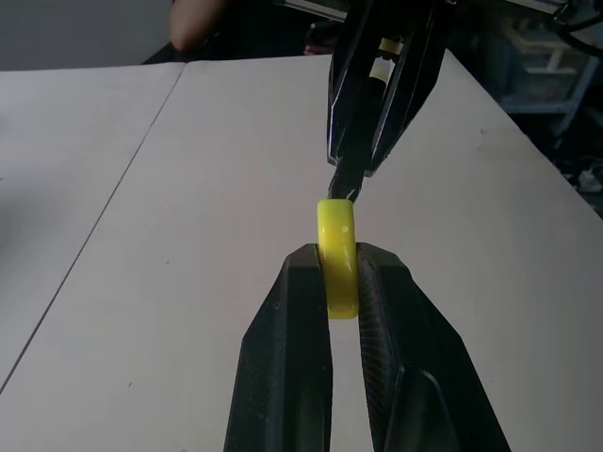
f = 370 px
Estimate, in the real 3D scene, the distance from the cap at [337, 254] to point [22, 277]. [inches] A straight line from the cap at [337, 254] to point [22, 277] would be 10.4 inches long.
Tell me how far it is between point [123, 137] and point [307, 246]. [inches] The estimated distance from point [307, 246] to point [123, 137] is 14.4 inches.
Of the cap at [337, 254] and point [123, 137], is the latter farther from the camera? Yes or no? yes
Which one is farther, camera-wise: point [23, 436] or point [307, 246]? Between point [23, 436] and point [307, 246], the one lying at greater depth is point [23, 436].
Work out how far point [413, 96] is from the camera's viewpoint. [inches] Seen from the camera, point [413, 96] lies at a depth of 4.7 inches.
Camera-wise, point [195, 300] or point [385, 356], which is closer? Between point [195, 300] and point [385, 356], the one that comes first in depth is point [385, 356].
